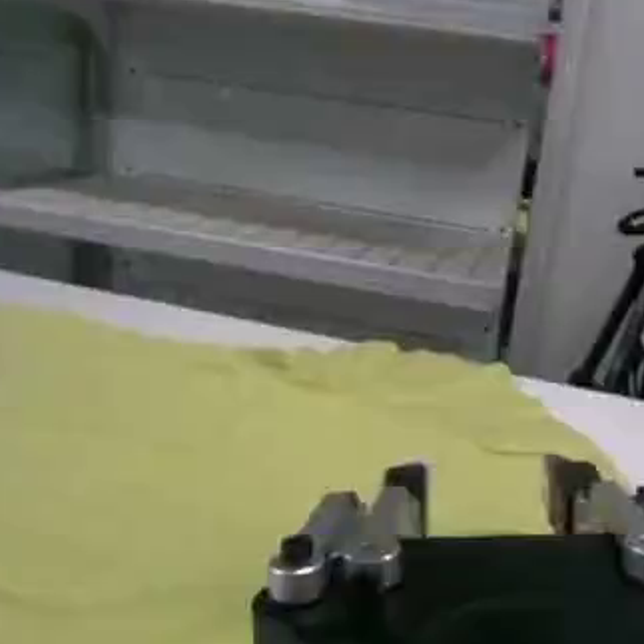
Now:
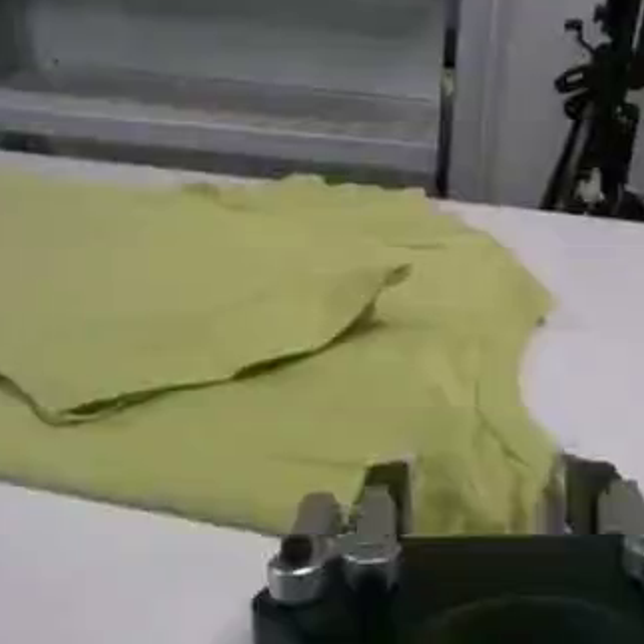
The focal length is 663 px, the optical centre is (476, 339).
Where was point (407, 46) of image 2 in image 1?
[482, 178]
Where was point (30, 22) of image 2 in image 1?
[113, 131]
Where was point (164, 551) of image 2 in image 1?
out of view
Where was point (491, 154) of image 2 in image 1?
[547, 286]
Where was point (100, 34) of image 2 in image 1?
[178, 147]
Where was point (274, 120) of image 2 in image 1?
[337, 244]
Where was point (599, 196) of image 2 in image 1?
out of view
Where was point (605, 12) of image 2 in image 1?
out of view
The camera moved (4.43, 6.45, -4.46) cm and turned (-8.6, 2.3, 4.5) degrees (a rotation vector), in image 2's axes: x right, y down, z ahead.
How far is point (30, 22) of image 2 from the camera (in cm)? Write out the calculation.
Match in image 1: (113, 131)
Lens distortion: too large to triangulate
Estimated depth ≈ 129.5 cm
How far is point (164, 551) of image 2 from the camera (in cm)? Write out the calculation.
Match in image 1: out of view, so can't triangulate
Estimated depth ≈ 18.8 cm
